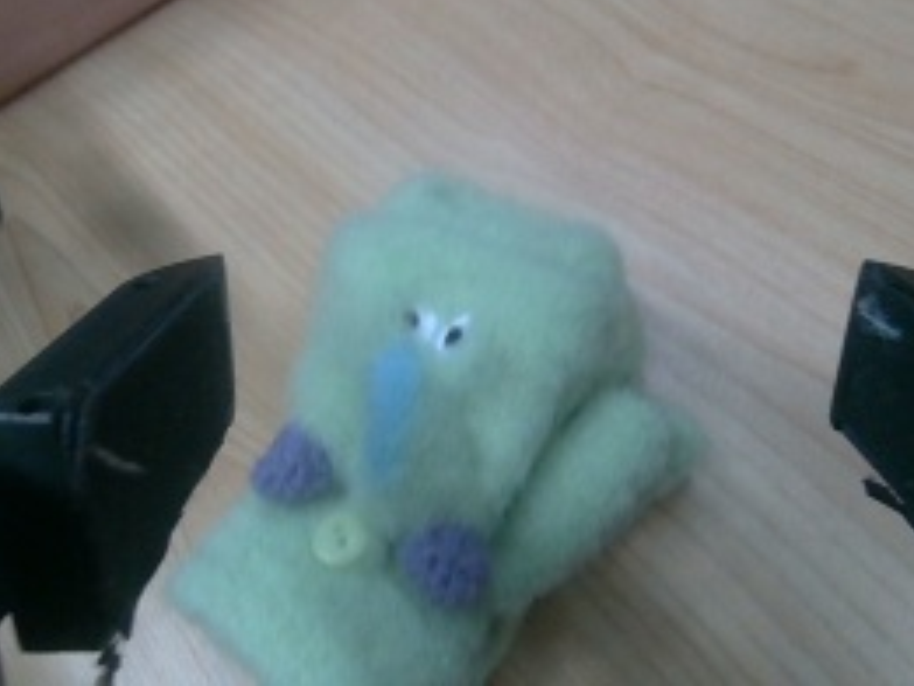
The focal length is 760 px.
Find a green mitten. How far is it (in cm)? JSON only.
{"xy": [471, 453], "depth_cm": 14.6}
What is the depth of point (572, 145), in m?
0.237
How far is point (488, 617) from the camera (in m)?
0.145
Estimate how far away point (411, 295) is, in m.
0.159
